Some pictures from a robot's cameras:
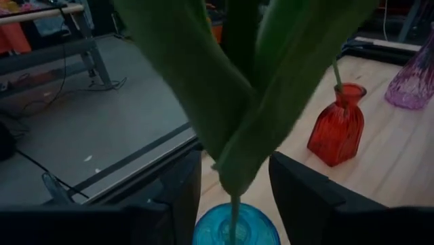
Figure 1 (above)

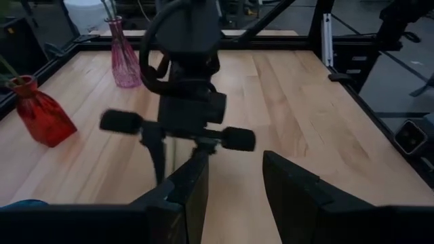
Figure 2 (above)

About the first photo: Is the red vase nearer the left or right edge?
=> right
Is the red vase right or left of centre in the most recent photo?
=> left
